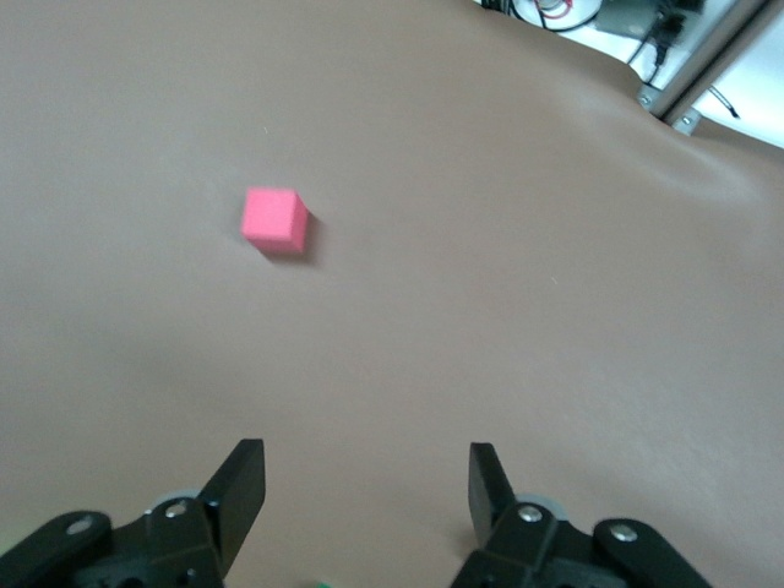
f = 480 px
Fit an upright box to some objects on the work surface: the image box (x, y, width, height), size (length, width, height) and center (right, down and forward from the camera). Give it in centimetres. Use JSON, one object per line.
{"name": "pink cube", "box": [241, 187, 68, 67], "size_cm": [7.3, 7.2, 6.0], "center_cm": [-13.7, -8.4, 58.9]}

